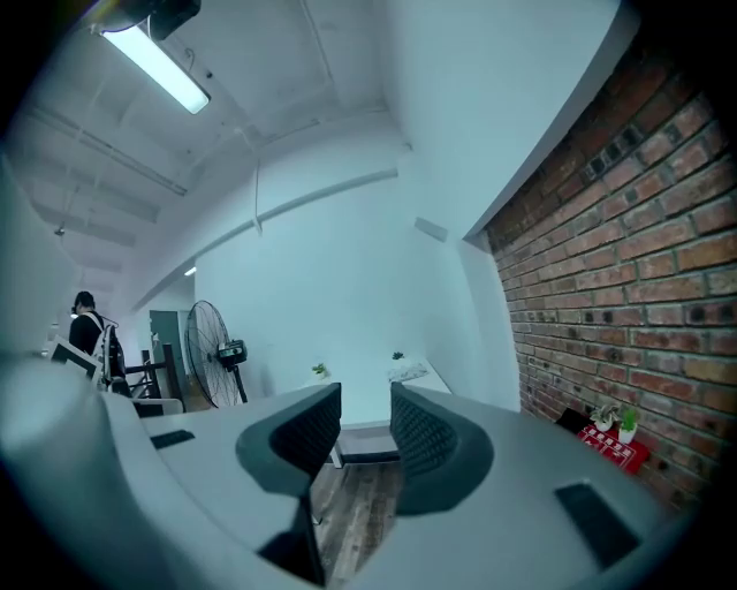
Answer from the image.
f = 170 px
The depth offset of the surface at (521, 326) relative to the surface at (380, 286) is -38.5 cm.
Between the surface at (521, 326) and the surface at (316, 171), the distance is 174.2 cm.
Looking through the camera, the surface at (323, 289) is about 115.1 cm away.
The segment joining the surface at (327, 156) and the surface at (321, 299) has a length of 118.5 cm.
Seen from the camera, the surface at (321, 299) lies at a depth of 114.5 cm.
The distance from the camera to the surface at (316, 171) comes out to 118.3 cm.
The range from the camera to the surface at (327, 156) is 118.4 cm.
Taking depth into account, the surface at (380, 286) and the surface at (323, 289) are 38.8 cm apart.
